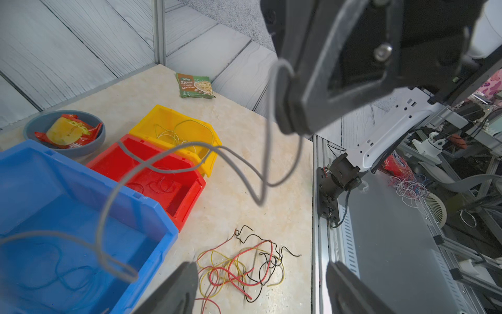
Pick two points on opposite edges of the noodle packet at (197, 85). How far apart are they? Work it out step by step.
True span ≈ 12.1 cm
Opposite edges: (178, 85), (211, 86)
Span in the image = √((211 - 178)² + (86 - 85)²) = 33 px
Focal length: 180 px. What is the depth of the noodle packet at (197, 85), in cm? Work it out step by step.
Depth = focal length × true span / span in the image = 180 × 12.1 / 33 = 66.0 cm
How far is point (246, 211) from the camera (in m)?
0.435
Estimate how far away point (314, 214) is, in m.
0.511
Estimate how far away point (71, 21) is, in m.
0.414
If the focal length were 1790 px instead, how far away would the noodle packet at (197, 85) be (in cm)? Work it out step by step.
Depth = focal length × true span / span in the image = 1790 × 12.1 / 33 = 656.3 cm
